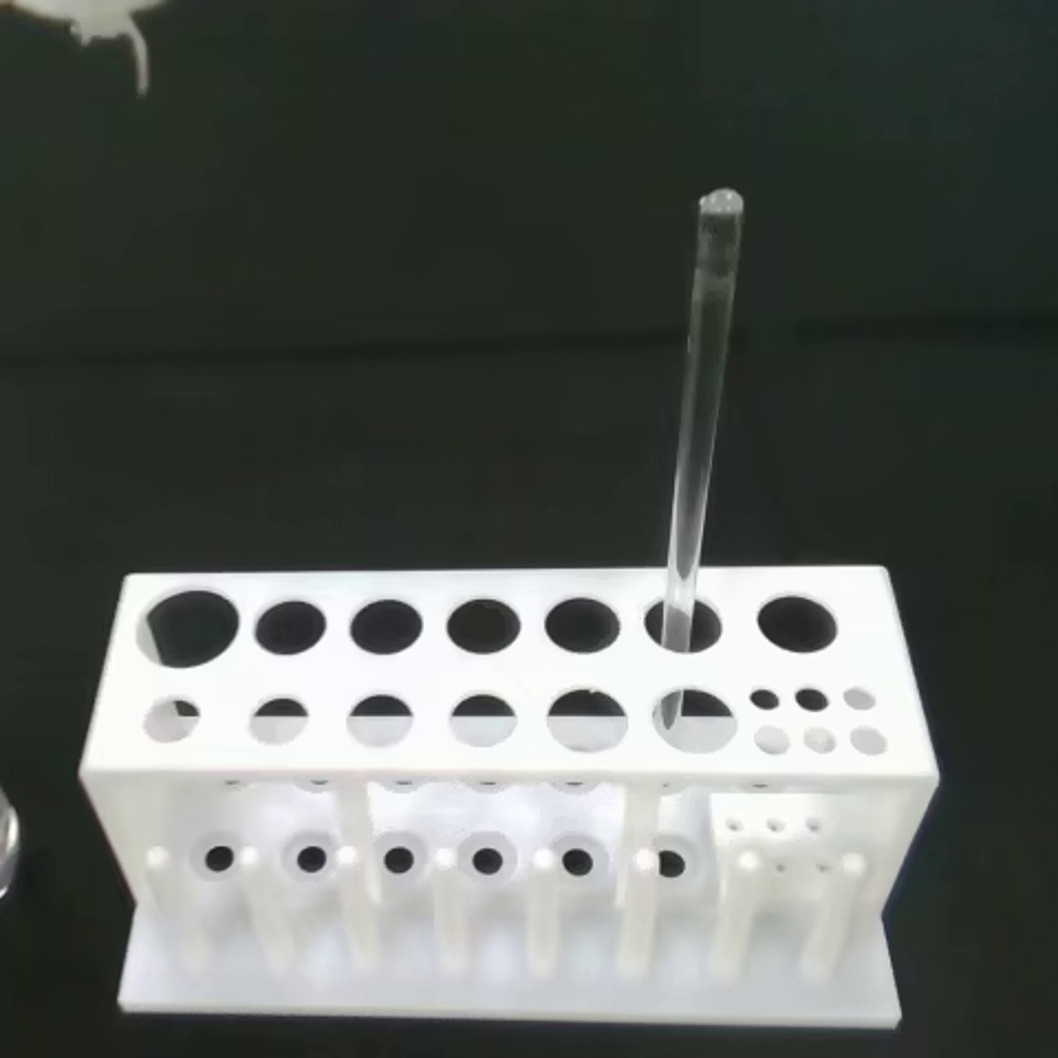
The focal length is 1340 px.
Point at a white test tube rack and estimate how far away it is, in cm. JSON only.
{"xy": [508, 772], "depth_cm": 35.8}
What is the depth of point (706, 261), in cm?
27.1
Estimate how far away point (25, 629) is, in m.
0.519
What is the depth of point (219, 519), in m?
0.548
